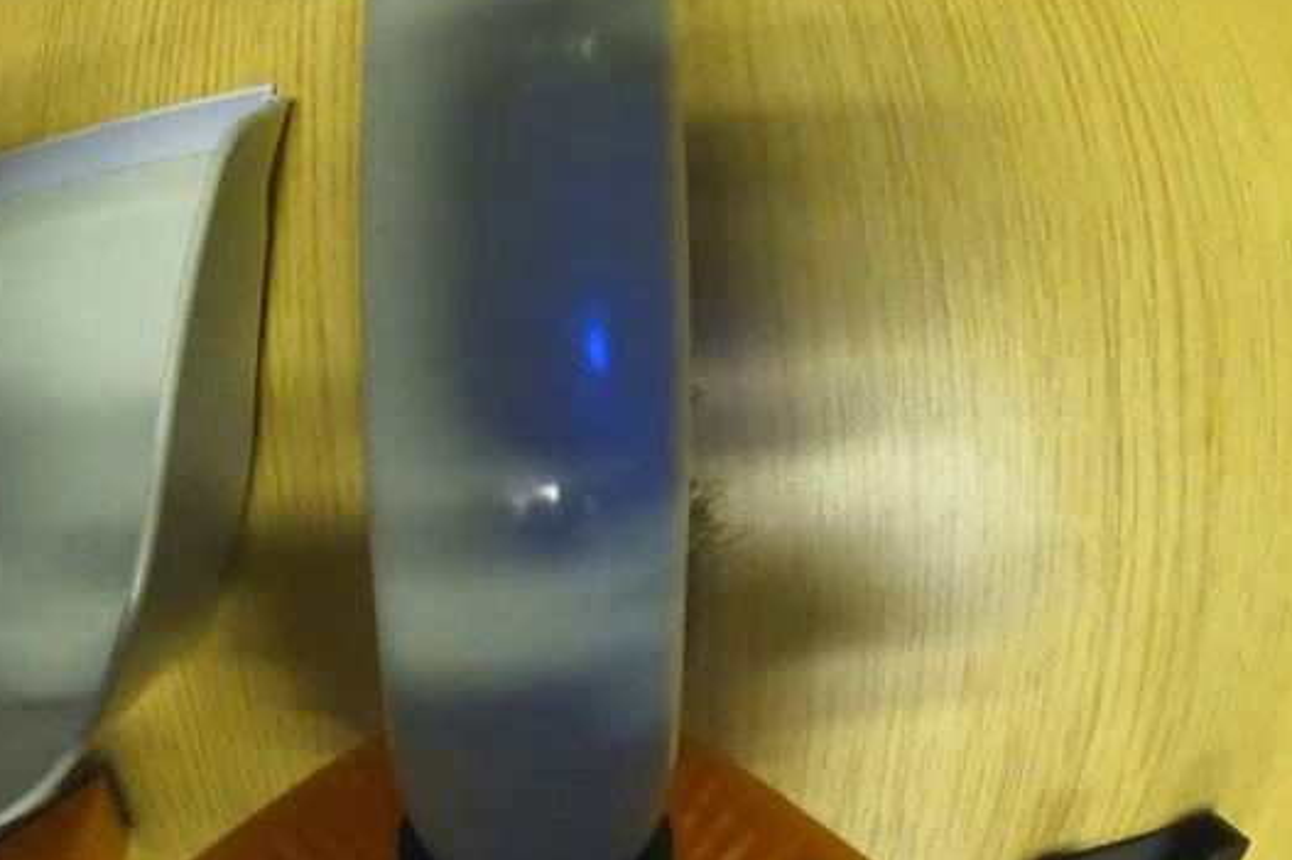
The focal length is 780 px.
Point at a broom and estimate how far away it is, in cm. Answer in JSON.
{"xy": [520, 341], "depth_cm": 8.7}
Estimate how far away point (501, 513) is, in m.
0.09
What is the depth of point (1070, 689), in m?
0.12
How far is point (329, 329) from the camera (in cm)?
13.3
